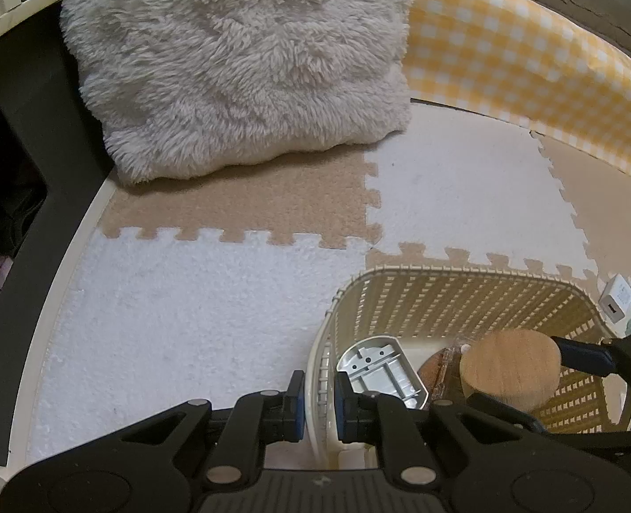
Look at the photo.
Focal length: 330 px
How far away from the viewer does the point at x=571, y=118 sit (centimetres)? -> 40.4 centimetres
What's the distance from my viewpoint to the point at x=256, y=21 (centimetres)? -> 22.8 centimetres
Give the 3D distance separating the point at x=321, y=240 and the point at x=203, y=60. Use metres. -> 0.199 metres
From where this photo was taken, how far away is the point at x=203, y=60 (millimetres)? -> 238 millimetres
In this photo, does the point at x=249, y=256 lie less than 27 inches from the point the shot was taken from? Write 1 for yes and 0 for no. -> 1
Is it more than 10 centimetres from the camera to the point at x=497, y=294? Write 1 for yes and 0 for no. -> 1
